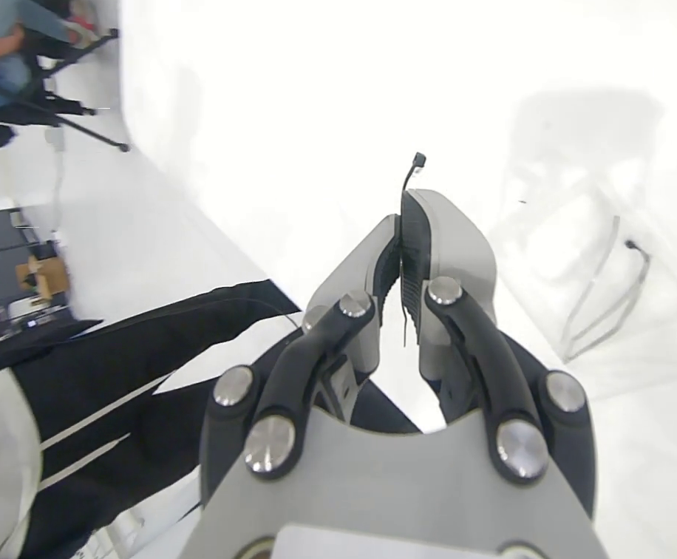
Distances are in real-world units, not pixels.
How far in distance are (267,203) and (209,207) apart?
12.0 centimetres

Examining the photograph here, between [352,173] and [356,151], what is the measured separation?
19 mm

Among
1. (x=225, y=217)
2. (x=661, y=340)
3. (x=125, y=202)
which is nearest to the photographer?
(x=661, y=340)

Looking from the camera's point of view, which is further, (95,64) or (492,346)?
(95,64)

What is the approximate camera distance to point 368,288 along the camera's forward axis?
0.10 m

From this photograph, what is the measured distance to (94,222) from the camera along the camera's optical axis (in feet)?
10.23

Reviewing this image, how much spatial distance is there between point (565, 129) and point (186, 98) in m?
0.41

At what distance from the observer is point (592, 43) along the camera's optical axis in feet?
0.41

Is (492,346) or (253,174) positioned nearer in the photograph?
(492,346)

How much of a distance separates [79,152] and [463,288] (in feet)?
11.74

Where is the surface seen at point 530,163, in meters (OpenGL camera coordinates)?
(0.114, 0.068, -0.170)

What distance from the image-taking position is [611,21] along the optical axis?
4.63 inches

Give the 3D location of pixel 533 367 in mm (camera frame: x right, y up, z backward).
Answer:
(44, -19, -72)

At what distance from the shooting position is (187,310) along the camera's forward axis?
0.98 meters

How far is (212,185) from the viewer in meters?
0.42

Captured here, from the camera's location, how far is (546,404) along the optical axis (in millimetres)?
65

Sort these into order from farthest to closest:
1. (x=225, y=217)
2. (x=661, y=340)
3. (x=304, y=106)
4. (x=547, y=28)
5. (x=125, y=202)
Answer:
(x=125, y=202), (x=225, y=217), (x=304, y=106), (x=661, y=340), (x=547, y=28)

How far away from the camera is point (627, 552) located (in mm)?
228

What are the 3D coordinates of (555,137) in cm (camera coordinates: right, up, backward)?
(12.2, 7.9, -15.5)

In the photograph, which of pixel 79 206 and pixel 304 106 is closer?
pixel 304 106

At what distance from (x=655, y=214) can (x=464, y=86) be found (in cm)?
12.8

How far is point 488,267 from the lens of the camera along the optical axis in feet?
0.28

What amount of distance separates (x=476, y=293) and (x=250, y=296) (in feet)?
3.58
